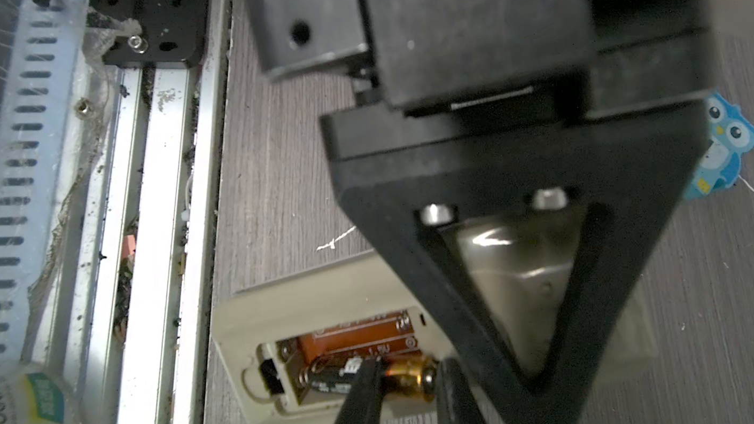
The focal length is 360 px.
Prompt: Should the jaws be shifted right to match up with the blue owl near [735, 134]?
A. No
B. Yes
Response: B

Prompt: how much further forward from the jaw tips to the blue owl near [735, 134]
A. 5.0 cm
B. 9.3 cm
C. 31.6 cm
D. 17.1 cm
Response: D

